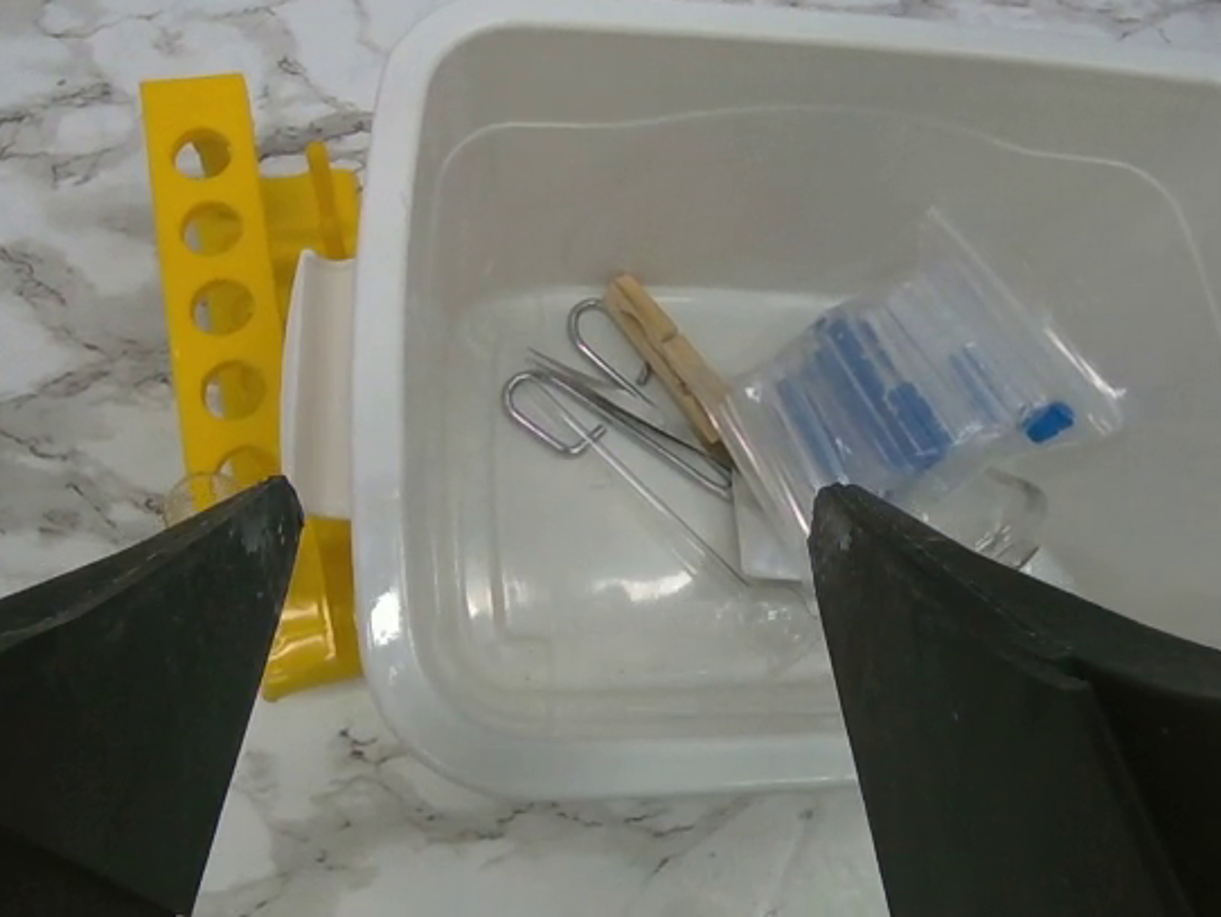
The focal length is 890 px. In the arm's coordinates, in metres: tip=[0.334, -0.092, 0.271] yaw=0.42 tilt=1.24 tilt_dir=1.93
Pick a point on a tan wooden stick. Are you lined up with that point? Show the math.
Tan wooden stick: at (667, 352)
Where the gripper would land, going straight down: (476, 644)
Offset right in the image ≈ 0.082 m
Offset up in the image ≈ 0.131 m
Image right, in the arm's axes = (cos(yaw), sin(yaw)) = (cos(0.42), sin(0.42)) = (0.913, 0.408)
Image up, in the arm's axes = (-sin(yaw), cos(yaw)) = (-0.408, 0.913)
Move = offset right × image right + offset up × image up = 0.082 × (0.913, 0.408) + 0.131 × (-0.408, 0.913) = (0.021, 0.153) m
Goal = tip + move = (0.334, -0.092) + (0.021, 0.153) = (0.355, 0.061) m
Length of the move = √(0.021² + 0.153²) = 0.154 m
Lined up (within 0.02 m)? 0.154 ≥ 0.02, so no
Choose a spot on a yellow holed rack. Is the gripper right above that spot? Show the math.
Yellow holed rack: at (206, 273)
Where the gripper would land, going straight down: (476, 644)
Offset right in the image ≈ -0.108 m
Offset up in the image ≈ 0.119 m
Image right, in the arm's axes = (cos(yaw), sin(yaw)) = (cos(0.42), sin(0.42)) = (0.913, 0.408)
Image up, in the arm's axes = (-sin(yaw), cos(yaw)) = (-0.408, 0.913)
Move = offset right × image right + offset up × image up = -0.108 × (0.913, 0.408) + 0.119 × (-0.408, 0.913) = (-0.147, 0.065) m
Goal = tip + move = (0.334, -0.092) + (-0.147, 0.065) = (0.187, -0.027) m
Length of the move = √((-0.147)² + 0.065²) = 0.161 m
Lined up (within 0.02 m)? 0.161 ≥ 0.02, so no
